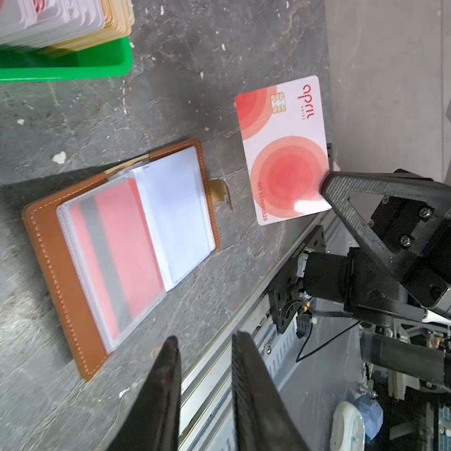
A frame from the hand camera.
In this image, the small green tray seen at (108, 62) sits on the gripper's left.
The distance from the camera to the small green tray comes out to seventeen centimetres.
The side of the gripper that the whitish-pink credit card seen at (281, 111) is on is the right.
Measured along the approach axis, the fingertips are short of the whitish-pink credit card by thirteen centimetres.
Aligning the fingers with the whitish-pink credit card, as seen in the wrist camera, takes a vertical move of four centimetres up.
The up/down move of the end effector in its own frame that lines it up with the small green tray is seven centimetres up.
